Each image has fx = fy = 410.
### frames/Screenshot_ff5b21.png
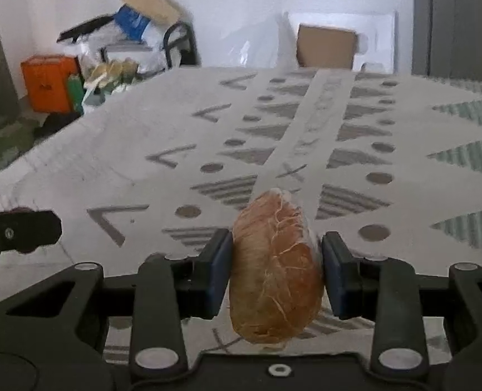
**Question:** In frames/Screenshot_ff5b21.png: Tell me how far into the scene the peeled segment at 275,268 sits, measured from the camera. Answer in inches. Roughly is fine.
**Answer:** about 5 in

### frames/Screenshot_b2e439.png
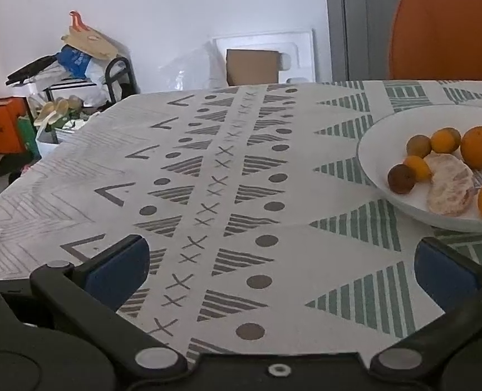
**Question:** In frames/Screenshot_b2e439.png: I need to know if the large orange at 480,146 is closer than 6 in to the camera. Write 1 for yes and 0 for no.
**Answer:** 0

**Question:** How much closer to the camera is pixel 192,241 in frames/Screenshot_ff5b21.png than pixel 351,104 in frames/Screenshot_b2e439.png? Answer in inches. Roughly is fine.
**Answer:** 11 in

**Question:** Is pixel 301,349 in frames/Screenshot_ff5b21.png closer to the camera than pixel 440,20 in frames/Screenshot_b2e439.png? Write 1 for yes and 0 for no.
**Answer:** 1

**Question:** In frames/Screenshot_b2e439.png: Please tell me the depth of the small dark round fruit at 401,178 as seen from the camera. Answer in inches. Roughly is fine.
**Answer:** about 14 in

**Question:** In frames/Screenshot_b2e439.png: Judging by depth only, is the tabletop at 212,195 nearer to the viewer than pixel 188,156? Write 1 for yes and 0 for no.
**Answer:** 1

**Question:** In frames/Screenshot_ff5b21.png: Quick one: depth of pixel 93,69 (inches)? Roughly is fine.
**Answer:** about 79 in

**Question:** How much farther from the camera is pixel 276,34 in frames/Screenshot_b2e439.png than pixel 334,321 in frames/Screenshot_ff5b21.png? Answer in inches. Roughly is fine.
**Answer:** 61 in

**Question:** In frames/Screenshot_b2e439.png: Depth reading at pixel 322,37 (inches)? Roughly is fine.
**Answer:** about 68 in

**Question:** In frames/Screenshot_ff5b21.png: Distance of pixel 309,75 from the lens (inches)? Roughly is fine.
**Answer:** about 19 in

